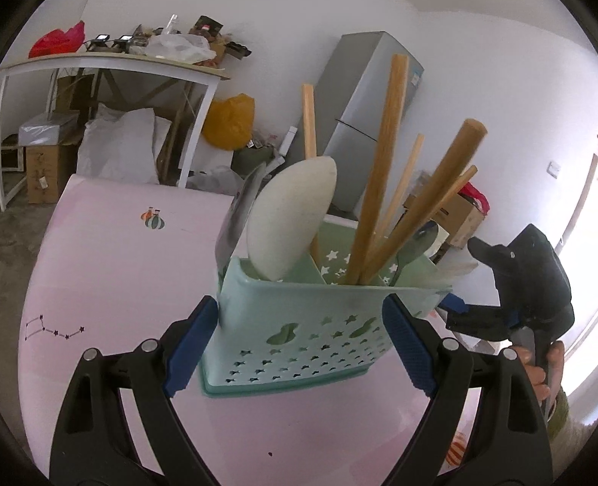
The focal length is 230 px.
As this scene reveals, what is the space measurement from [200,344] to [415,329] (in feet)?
0.295

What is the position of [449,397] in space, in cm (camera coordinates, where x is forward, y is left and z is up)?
(4.6, -4.3, -4.5)

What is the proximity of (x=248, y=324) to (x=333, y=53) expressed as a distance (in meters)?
2.372

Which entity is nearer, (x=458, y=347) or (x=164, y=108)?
(x=458, y=347)

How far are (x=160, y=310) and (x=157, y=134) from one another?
132.7cm

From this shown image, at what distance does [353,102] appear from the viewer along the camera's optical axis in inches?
58.32

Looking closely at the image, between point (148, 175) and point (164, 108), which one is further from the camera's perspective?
point (164, 108)

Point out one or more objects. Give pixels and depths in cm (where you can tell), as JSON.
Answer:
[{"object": "yellow bag", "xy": [228, 120], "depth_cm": 134.0}, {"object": "pink table", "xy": [110, 261], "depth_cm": 19.8}, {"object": "grey fridge", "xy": [368, 120], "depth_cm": 162.5}, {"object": "mint green perforated utensil caddy", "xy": [300, 329], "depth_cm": 11.8}, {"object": "cluttered white table", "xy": [110, 67]}, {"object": "white rice paddle", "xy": [291, 219]}]

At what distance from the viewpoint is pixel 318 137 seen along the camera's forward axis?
5.708 ft

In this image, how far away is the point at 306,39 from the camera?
1.486 meters

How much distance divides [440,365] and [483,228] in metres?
1.657

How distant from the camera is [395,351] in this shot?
0.279 m

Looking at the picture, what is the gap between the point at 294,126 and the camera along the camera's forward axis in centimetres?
199.7

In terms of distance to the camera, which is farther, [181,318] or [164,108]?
[164,108]

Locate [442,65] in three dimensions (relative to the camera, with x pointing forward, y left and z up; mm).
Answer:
(1331, -1299, 1595)

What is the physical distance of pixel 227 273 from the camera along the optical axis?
3.81 inches

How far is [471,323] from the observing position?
0.597 ft

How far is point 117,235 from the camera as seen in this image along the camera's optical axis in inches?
9.06
